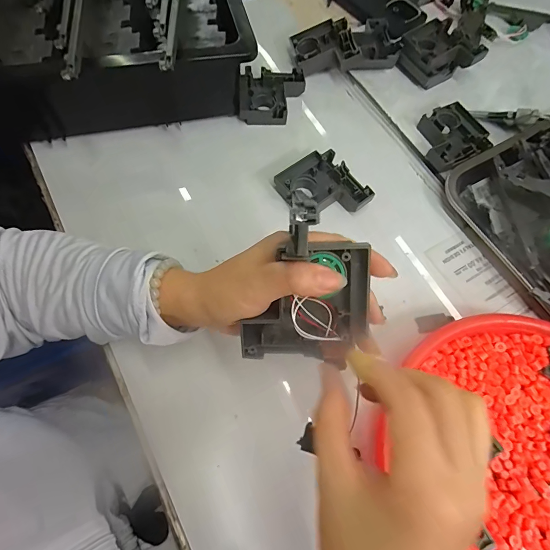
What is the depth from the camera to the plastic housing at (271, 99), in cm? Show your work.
Edge pixels: (238, 89), (305, 89)
Real size parallel to the image plane ≈ 8.2 cm
Size in pixels = 305 - 238 = 67 px
Focal length ≈ 340 px
Depth = focal length · real size / size in pixels = 340 · 8.2 / 67 = 41.6 cm
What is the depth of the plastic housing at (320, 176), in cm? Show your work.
Edge pixels: (275, 190), (372, 190)
Real size parallel to the image plane ≈ 10.7 cm
Size in pixels = 372 - 275 = 97 px
Depth = focal length · real size / size in pixels = 340 · 10.7 / 97 = 37.5 cm
